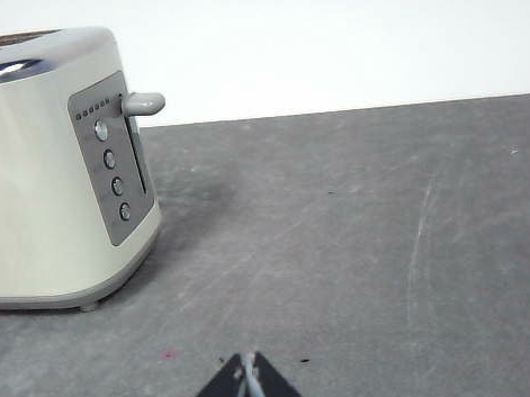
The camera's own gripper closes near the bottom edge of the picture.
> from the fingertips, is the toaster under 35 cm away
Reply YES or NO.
YES
